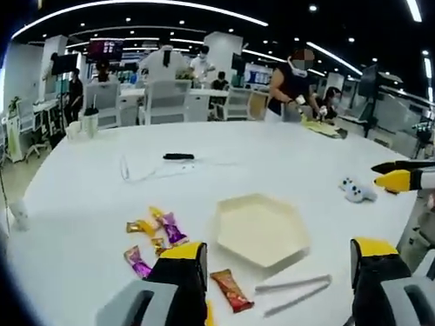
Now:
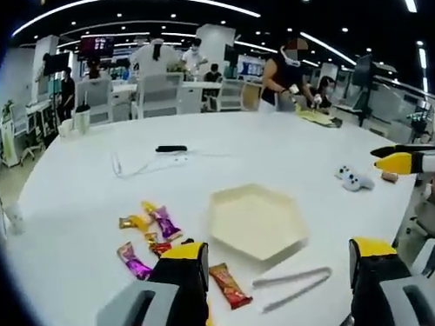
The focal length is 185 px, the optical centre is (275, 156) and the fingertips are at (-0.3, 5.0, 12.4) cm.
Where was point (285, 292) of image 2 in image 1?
[287, 298]
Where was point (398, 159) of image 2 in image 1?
[398, 176]
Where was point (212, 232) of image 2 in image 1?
[218, 239]
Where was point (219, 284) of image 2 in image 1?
[222, 289]
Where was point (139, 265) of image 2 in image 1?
[145, 268]
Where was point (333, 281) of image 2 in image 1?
[333, 288]
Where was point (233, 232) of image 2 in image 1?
[238, 240]
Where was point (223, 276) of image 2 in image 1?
[226, 282]
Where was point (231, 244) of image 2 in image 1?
[236, 251]
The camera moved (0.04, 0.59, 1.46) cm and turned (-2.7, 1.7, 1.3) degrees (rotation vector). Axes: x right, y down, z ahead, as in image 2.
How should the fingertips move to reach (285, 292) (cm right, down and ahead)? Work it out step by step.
Same point in image 1: (287, 298)
Lens distortion: too large to triangulate
Depth by eye ~ 24.1 cm
Right of the camera ~ 1.7 cm
Down from the camera ~ 22.0 cm
Offset = (right, down, depth) - fingertips = (1.7, 22.0, 24.1) - (-0.3, 5.0, 12.4) = (2.0, 17.0, 11.7) cm
Is that point where the fingertips would close? no
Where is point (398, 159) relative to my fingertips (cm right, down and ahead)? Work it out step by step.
Same point in image 1: (398, 176)
Lens distortion: too large to triangulate
Depth by eye ~ 19.6 cm
Right of the camera ~ 15.6 cm
Down from the camera ~ 0.4 cm
Offset = (right, down, depth) - fingertips = (15.6, 0.4, 19.6) - (-0.3, 5.0, 12.4) = (15.9, -4.6, 7.2) cm
Is that point where the fingertips would close? no
